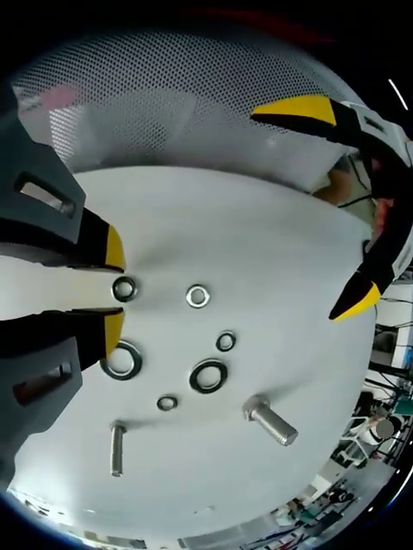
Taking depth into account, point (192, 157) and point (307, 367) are 11.1 inches apart.
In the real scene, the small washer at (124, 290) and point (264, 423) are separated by 6.9 inches, point to point.
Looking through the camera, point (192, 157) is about 6.0 inches away.
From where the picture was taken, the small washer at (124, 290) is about 5.0 inches away.
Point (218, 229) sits 6.0 inches from the camera.
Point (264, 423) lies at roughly 5.1 inches from the camera.
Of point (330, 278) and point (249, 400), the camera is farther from point (330, 278).
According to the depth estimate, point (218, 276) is 6.0 inches from the camera.
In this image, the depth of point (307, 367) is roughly 7.6 inches.
